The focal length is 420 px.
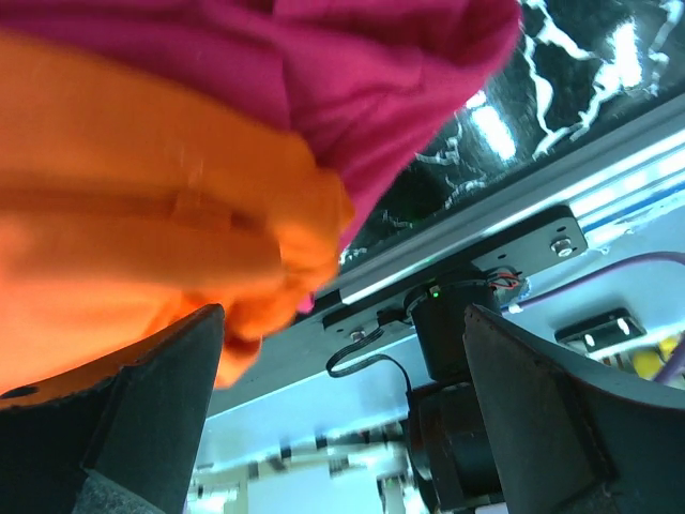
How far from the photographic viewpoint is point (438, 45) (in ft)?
0.43

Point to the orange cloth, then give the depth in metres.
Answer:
(139, 237), 0.119 metres

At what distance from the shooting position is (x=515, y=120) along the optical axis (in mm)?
190

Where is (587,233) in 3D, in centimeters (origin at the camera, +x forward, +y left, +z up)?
(29.4, -17.0, 2.0)

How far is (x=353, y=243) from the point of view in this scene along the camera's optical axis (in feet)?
0.83

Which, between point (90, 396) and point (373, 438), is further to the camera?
point (373, 438)

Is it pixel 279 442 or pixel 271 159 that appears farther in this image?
pixel 279 442

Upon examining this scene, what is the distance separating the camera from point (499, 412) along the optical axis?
0.12 metres

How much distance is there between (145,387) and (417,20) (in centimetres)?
12.5

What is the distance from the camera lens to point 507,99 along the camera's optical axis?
17.8 cm

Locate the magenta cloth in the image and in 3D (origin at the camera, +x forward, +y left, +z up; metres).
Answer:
(375, 85), at (0.133, -0.009, 0.056)

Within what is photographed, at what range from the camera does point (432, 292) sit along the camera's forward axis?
294mm

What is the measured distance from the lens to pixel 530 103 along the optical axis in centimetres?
18.2

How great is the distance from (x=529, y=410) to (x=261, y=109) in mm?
115

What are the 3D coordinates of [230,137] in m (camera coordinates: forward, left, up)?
(0.128, 0.036, 0.038)

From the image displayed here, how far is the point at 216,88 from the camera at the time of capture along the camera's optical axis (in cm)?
12.7

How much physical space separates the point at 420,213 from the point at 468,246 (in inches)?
2.31

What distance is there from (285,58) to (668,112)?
0.19m

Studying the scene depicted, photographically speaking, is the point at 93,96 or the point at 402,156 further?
the point at 402,156
